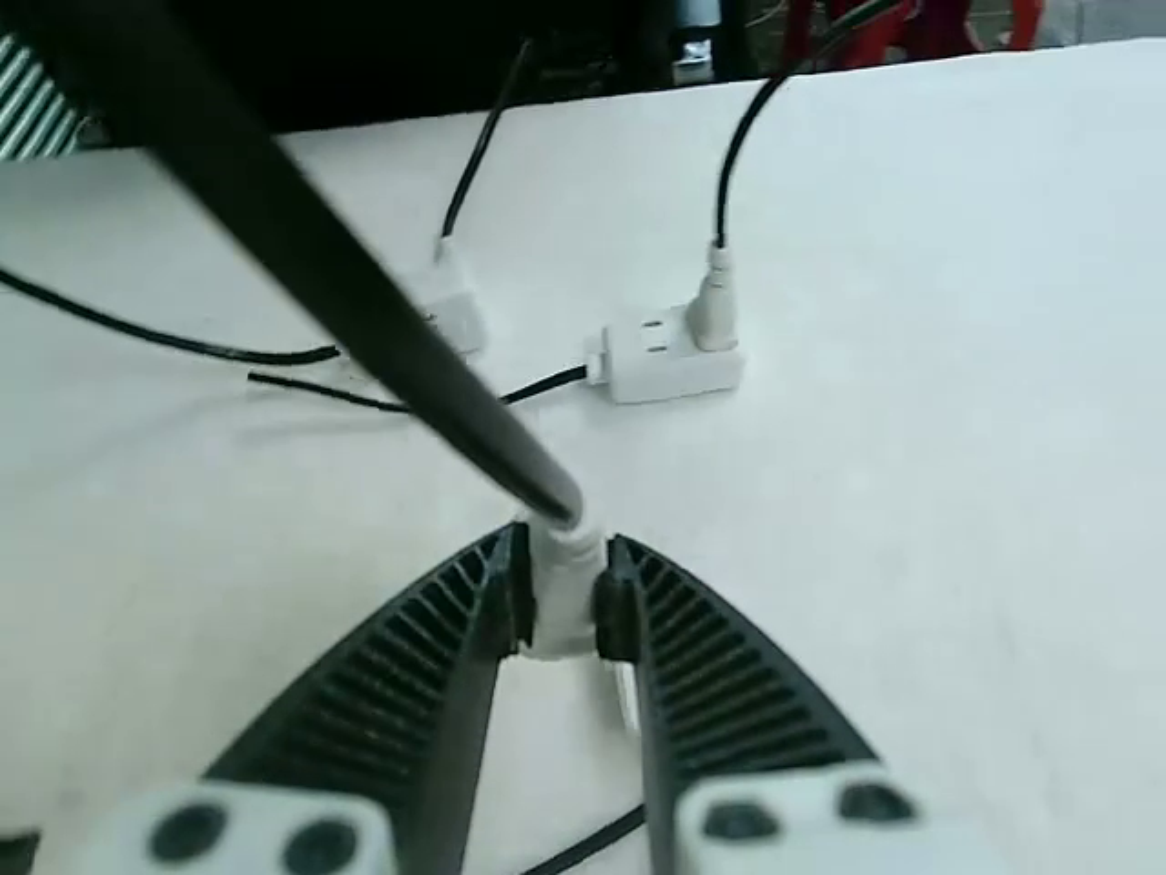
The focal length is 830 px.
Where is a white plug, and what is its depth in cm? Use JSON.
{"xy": [678, 350], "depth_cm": 29.1}
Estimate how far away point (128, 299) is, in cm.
37.8
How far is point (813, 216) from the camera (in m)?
0.342
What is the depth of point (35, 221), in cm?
42.1
